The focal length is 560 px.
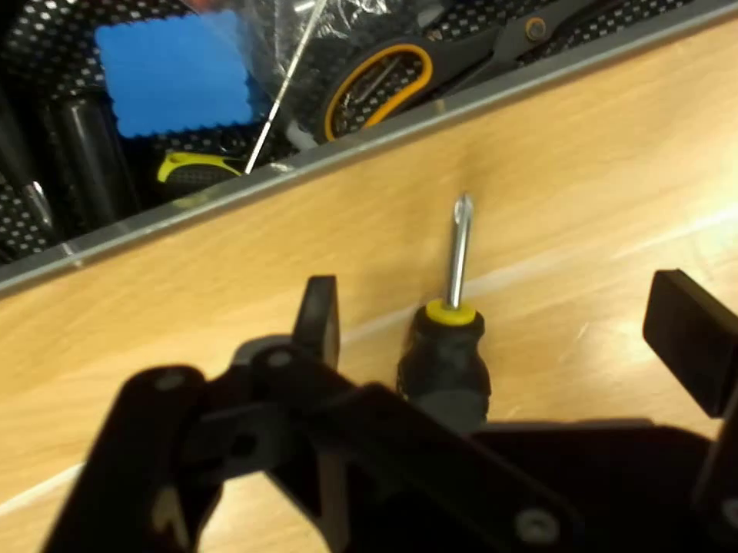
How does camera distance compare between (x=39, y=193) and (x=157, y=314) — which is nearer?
(x=157, y=314)

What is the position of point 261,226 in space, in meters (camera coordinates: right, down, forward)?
(-0.038, -0.018, 0.206)

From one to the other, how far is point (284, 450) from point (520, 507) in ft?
0.172

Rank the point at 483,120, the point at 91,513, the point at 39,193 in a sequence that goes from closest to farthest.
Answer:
the point at 91,513
the point at 483,120
the point at 39,193

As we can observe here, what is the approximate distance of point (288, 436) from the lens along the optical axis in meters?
0.106

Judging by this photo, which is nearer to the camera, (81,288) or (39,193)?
(81,288)

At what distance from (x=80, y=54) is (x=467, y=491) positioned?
316mm

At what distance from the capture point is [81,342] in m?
0.216

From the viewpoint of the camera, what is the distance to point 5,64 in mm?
306

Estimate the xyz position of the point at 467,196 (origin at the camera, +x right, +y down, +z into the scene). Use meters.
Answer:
(0.036, -0.029, 0.202)

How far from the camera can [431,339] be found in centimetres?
20.2

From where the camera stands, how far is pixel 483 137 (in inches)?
7.80

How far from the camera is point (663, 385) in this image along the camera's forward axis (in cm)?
22.9

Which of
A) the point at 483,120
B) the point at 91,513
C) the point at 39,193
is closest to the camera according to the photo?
the point at 91,513

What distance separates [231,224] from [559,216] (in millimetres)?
120

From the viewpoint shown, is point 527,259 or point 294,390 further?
point 527,259

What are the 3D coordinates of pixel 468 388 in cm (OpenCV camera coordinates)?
(3.5, 3.9, 19.5)

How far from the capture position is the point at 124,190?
0.995 ft

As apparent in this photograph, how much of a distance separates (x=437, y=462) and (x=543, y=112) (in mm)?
155

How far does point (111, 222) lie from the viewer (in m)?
0.301

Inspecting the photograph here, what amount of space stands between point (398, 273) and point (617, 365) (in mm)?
101

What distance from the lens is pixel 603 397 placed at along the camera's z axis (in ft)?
0.757

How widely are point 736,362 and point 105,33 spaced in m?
0.303
